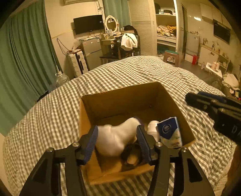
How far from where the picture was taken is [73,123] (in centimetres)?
31.4

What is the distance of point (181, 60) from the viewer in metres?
2.30

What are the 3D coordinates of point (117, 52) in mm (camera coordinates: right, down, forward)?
(11, -863, 1432)

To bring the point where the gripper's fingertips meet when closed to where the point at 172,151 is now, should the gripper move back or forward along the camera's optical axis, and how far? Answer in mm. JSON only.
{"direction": "back", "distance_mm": 63}

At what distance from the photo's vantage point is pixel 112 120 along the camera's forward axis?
28.6 cm

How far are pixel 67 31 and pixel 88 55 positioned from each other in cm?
82.4

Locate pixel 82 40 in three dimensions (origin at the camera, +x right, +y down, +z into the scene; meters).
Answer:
(-0.725, -1.322, 1.526)

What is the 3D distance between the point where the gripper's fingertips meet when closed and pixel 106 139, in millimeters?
63

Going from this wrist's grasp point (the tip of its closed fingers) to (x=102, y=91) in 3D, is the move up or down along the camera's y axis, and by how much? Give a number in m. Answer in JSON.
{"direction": "up", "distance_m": 0.085}

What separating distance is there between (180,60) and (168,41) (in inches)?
31.71

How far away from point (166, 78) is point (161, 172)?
51.3 centimetres

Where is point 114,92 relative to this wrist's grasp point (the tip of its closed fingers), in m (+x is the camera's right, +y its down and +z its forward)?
(-0.006, -0.062, 0.097)

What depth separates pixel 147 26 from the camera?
178.3cm

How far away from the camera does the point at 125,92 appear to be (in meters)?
0.24

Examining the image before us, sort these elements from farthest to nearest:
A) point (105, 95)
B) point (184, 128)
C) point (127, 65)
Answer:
point (127, 65) > point (105, 95) > point (184, 128)

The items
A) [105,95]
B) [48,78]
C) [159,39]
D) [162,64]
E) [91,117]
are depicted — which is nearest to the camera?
[105,95]

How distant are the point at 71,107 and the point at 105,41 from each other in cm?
207.3

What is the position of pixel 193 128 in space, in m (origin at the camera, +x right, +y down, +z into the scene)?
(0.282, 0.094, 0.247)

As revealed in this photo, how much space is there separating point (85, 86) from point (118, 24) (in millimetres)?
2548

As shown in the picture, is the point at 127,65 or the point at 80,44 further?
the point at 80,44

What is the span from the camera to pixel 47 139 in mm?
266

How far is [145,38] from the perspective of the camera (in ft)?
6.92

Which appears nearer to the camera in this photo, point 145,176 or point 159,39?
point 145,176

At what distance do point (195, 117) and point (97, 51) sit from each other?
2.04 metres

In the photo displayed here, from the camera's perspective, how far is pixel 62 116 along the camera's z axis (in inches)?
13.09

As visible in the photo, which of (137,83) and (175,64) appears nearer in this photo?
(137,83)

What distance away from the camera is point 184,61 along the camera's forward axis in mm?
2254
